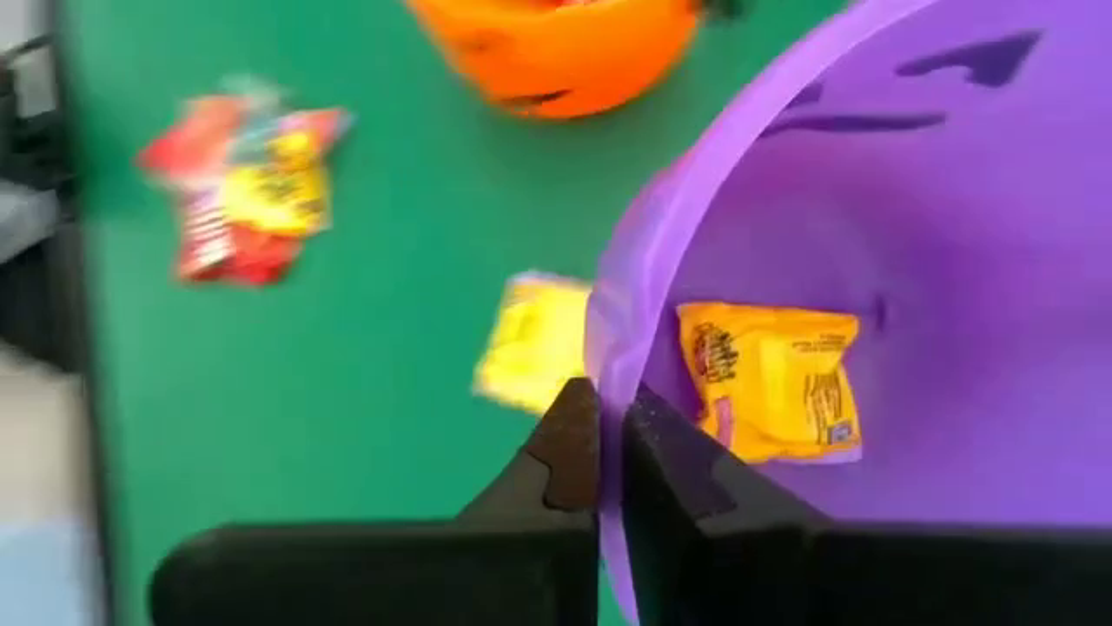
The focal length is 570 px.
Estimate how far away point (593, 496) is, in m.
0.063
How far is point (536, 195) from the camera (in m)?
0.353
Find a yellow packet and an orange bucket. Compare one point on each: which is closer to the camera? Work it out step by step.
Yellow packet: pixel (530, 362), depth ≈ 33.3 cm
Orange bucket: pixel (558, 61), depth ≈ 25.7 cm
Compare the depths: 25.7 < 33.3
Closer to the camera: orange bucket
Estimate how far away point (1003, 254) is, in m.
0.155
